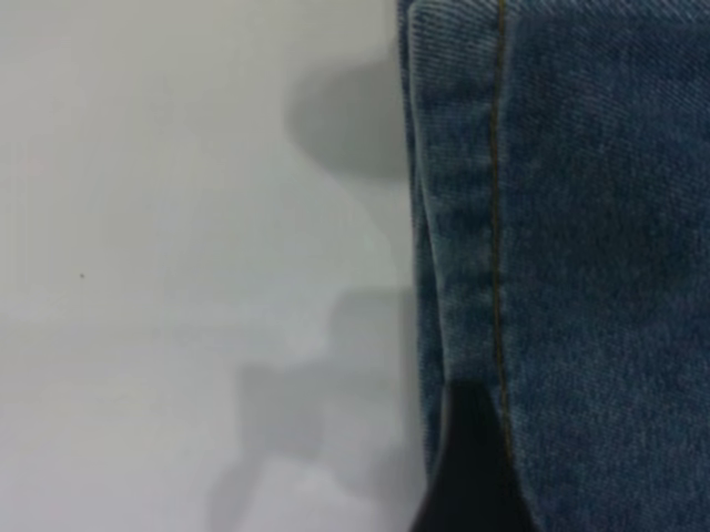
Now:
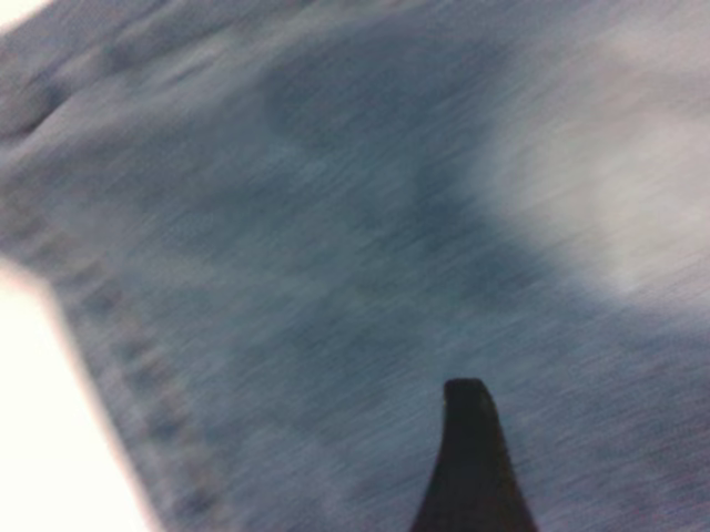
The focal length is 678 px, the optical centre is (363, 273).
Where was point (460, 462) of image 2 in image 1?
on the gripper
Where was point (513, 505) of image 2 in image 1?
on the gripper
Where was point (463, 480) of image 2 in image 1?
on the gripper
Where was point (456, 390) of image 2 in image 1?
on the gripper
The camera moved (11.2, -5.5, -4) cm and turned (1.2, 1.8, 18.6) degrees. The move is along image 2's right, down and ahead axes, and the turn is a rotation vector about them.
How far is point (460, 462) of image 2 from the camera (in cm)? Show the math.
Same point in image 1: it moves with the camera, so can't triangulate
Depth by eye ≈ 9.6 cm
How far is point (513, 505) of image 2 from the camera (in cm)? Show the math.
Same point in image 1: it moves with the camera, so can't triangulate
Depth by eye ≈ 8.6 cm
